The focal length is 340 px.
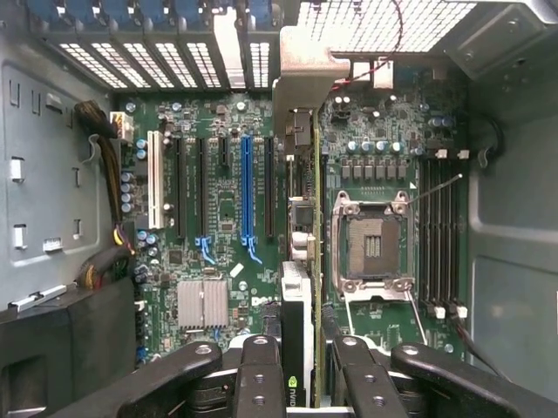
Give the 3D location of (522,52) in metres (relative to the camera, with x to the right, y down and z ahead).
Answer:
(0.159, -0.105, 0.221)

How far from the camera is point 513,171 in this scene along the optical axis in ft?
0.885

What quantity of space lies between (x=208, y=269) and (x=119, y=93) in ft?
0.588

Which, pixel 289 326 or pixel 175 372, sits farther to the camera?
pixel 289 326

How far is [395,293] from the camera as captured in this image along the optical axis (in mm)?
312

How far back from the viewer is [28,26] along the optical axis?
20.2cm

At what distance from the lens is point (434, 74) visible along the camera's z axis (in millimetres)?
295

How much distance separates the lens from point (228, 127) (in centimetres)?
31.4

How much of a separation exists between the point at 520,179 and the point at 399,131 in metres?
0.106

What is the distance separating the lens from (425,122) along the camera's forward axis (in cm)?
31.9

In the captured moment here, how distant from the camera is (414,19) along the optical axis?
0.229m

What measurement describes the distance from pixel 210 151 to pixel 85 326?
17.3cm

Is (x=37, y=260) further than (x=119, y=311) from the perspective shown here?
No

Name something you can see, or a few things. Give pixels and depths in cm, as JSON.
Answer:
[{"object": "motherboard", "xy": [219, 262], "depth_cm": 31.7}, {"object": "gpu", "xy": [298, 297], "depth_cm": 12.5}]

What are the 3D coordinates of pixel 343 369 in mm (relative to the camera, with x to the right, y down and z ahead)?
(17, 41, 90)

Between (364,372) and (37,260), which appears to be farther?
(37,260)

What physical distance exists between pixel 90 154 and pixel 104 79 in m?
0.063

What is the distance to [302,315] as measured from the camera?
0.403ft
